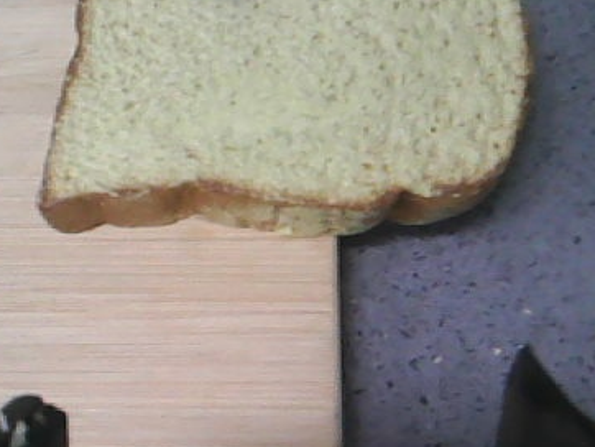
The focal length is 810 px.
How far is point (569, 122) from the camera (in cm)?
26.6
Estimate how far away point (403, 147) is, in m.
0.23
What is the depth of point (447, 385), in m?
0.23
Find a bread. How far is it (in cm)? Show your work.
Pixel: (291, 73)
Endpoints: (70, 69), (530, 77)
Size in pixels = √((530 − 70)² + (77 − 69)²) = 460 px
Physical size ≈ 13.9 cm
Distance from the camera = focal length × physical size ÷ size in pixels = 810 × 13.9 ÷ 460 = 24.5 cm
